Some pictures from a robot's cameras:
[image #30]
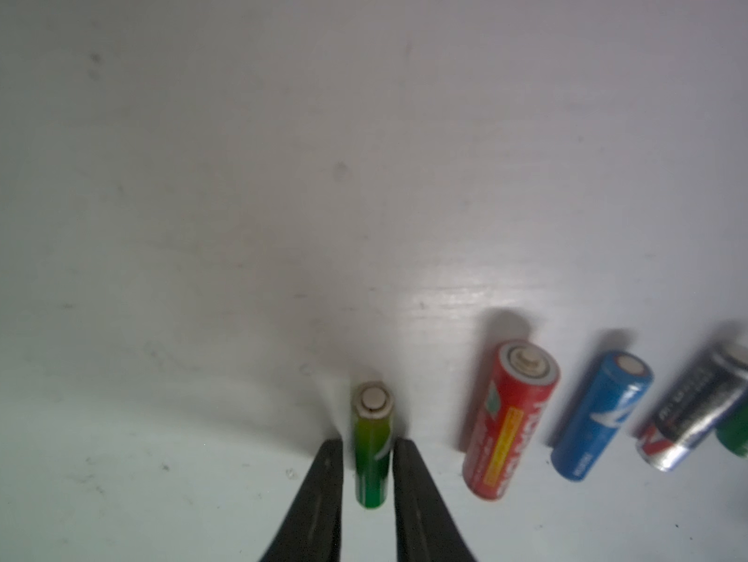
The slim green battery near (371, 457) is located 0.012 m from the end effector's fingertips.
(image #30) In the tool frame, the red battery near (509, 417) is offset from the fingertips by 0.032 m to the right, 0.027 m up and 0.010 m back.
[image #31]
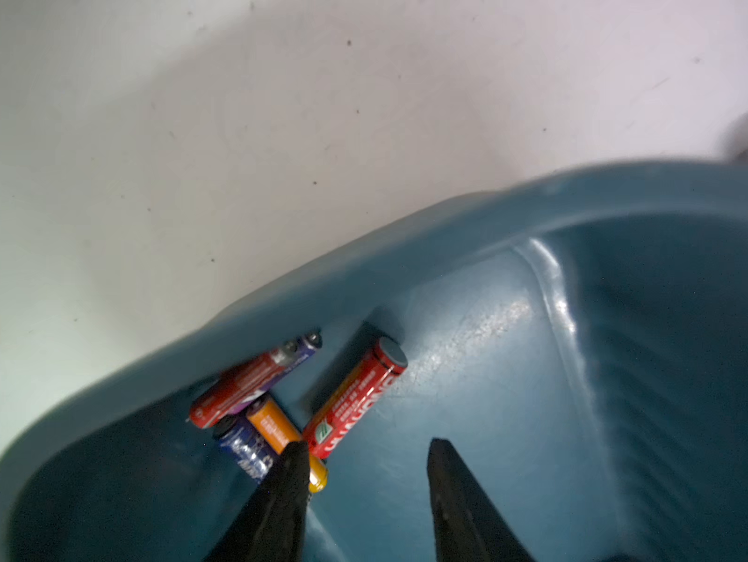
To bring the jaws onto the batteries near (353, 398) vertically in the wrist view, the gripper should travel 0.002 m up.
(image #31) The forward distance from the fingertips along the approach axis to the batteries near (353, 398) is 0.019 m.
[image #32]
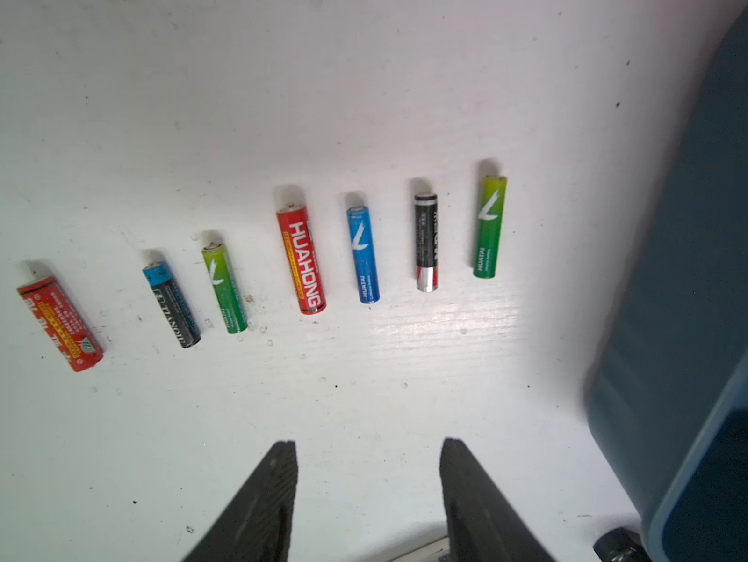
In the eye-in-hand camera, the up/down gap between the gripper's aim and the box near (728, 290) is 0.036 m up.
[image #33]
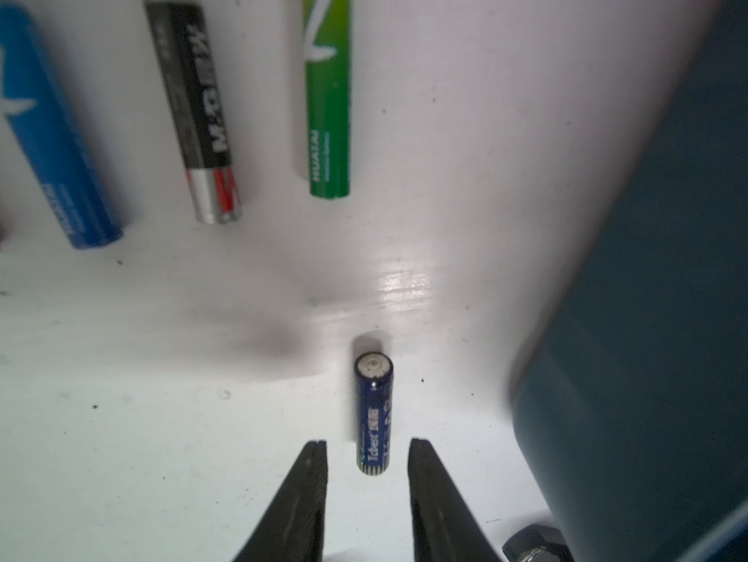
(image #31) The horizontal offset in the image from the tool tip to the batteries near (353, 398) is 0.007 m to the left.
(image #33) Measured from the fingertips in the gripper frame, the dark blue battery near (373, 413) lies 0.000 m to the right, 0.001 m up and 0.014 m forward.
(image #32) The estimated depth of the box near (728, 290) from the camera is 0.108 m.
